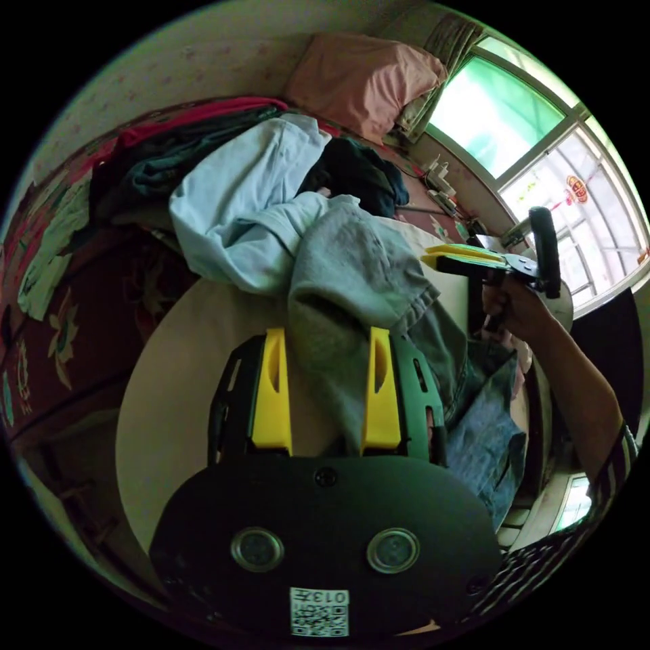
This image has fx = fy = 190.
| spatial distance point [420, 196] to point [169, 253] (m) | 0.898 |
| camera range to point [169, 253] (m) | 0.209 |
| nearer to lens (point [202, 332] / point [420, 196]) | point [202, 332] |
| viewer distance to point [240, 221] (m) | 0.146 |
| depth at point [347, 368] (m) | 0.166 |
